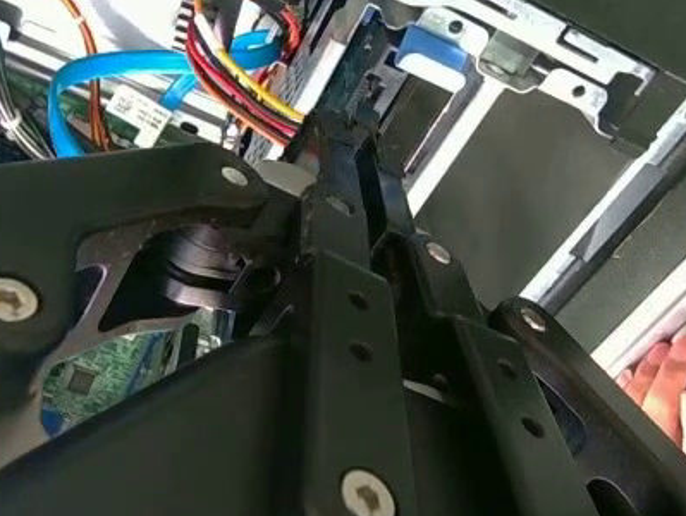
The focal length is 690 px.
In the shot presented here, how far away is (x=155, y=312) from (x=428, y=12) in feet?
0.301

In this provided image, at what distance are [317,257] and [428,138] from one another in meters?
0.092

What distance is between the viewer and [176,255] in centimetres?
10.8

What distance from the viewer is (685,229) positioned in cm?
17.4

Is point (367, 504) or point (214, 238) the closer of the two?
point (367, 504)

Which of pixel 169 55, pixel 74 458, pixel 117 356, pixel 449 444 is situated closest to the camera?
pixel 74 458

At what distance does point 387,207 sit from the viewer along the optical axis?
13.4 cm

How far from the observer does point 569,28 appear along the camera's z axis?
0.481ft

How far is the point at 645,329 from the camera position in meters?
0.445

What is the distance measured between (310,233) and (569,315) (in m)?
0.109

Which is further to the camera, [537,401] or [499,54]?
[499,54]

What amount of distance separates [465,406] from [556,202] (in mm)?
128

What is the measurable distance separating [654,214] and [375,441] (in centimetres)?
12.7

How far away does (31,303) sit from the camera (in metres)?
0.069

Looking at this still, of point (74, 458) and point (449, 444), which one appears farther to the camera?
point (449, 444)

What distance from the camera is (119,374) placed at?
42.0 centimetres

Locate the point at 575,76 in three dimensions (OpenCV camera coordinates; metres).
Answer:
(0.056, -0.044, 0.164)

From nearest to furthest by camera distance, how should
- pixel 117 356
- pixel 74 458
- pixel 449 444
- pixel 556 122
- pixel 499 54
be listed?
pixel 74 458, pixel 449 444, pixel 499 54, pixel 556 122, pixel 117 356

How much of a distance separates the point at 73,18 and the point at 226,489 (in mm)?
268

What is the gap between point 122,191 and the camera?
9.0 centimetres

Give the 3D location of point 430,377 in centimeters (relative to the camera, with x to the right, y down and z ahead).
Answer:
(1.3, 1.8, 10.5)

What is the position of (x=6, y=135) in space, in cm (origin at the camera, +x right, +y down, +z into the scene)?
(-16.2, -5.9, 31.4)

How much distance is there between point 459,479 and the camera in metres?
0.083
